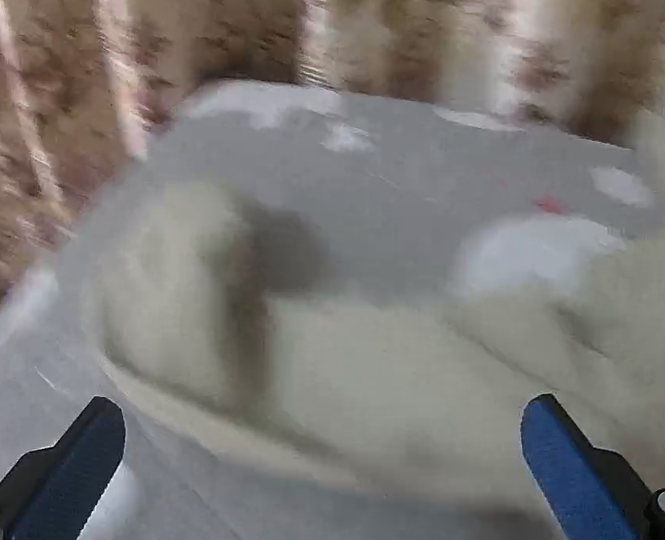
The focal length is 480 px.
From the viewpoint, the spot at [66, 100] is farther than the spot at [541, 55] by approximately 17.6 centimetres.
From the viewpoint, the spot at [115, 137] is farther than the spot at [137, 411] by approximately 44.2 centimetres.
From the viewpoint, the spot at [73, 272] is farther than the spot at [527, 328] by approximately 9.5 centimetres.
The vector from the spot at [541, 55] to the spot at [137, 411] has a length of 44.5 centimetres.
